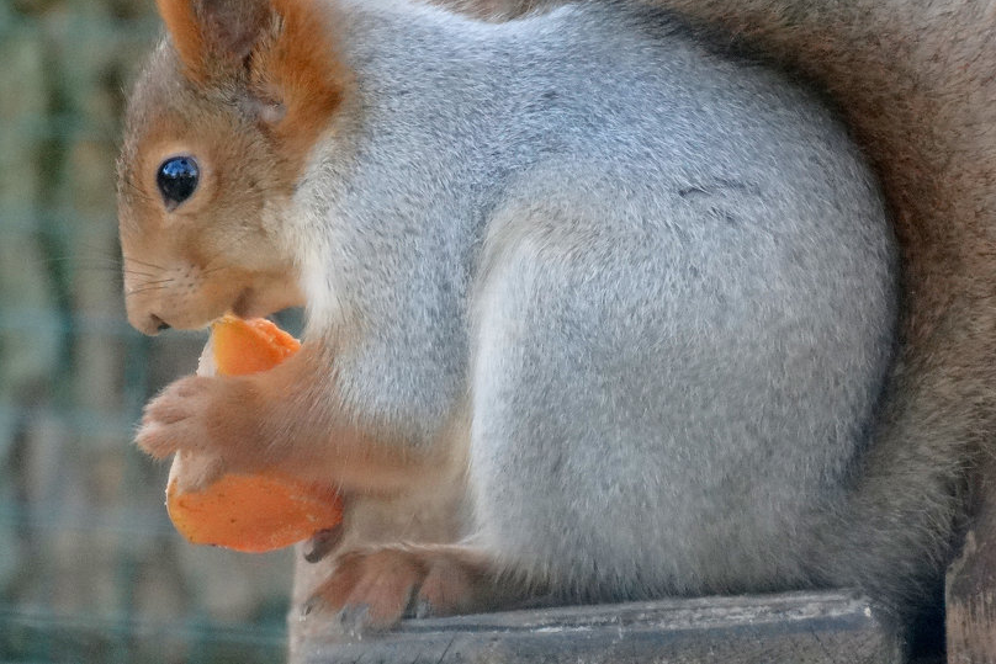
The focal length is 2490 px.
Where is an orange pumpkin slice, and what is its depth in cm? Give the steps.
Pixel: (249, 493)
Opposite edges: (240, 319), (254, 548)
Apparent span = sqrt((254 - 240)^2 + (548 - 319)^2) = 229 px
Physical span: about 5.0 cm
Depth = focal length * physical span / apparent span = 2490 * 5.0 / 229 = 54.4 cm
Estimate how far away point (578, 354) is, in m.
0.50
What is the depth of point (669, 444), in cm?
50.1
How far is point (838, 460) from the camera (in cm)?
50.3
